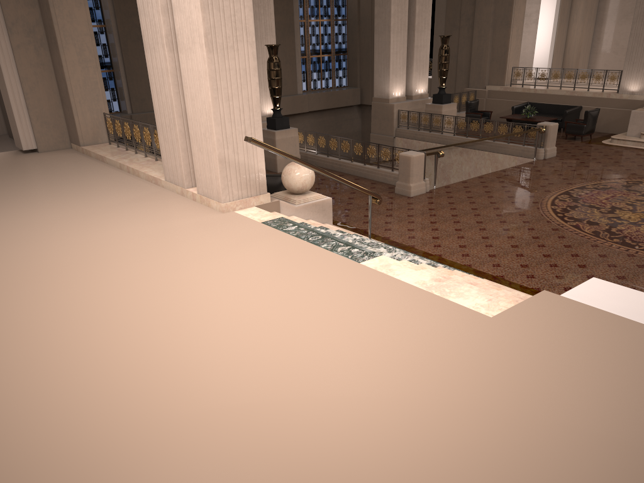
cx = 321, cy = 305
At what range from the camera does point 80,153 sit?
1127cm

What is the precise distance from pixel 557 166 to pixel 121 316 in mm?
11498

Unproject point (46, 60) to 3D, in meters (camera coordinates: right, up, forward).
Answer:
(-5.44, 4.85, 10.96)

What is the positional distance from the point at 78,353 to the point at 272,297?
1.63 metres

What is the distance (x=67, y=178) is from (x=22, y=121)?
298cm

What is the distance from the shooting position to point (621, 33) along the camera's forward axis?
20788mm

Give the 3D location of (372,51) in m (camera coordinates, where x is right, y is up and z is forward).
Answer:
(2.13, 10.67, 23.35)

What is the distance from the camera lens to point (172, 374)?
12.6ft

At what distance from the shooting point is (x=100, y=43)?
18.1 meters

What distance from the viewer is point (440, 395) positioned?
11.6 ft

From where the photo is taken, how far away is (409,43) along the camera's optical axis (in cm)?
1701

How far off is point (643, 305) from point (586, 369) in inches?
62.5

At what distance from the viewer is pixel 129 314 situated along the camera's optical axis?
15.4ft

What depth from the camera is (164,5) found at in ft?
22.7

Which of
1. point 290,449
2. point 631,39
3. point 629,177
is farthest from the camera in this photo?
point 631,39

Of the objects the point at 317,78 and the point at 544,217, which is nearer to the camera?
the point at 544,217

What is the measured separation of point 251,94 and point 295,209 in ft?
5.51

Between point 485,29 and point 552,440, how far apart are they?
63.2ft

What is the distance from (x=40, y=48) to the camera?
10833 mm

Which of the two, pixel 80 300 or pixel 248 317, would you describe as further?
pixel 80 300

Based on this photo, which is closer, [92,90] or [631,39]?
[92,90]

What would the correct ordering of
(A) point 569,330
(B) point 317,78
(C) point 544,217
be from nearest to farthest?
(A) point 569,330
(C) point 544,217
(B) point 317,78

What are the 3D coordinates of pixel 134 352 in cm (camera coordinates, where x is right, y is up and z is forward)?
(-140, -35, 412)
